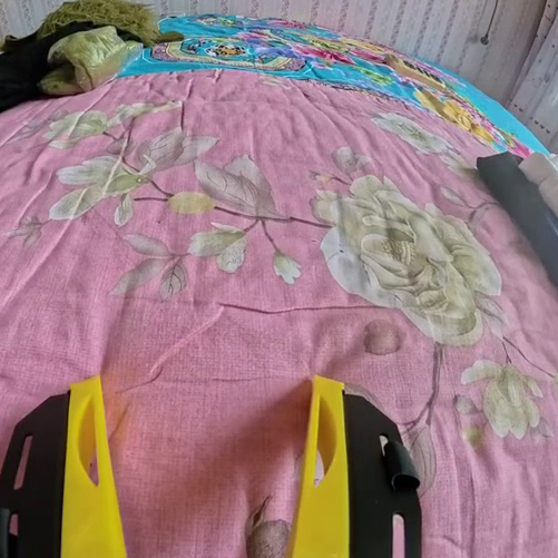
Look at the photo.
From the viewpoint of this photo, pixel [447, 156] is 36.4 centimetres away.
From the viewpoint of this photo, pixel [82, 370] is 12.7 centimetres away.
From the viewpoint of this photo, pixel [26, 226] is 17.9 centimetres away.
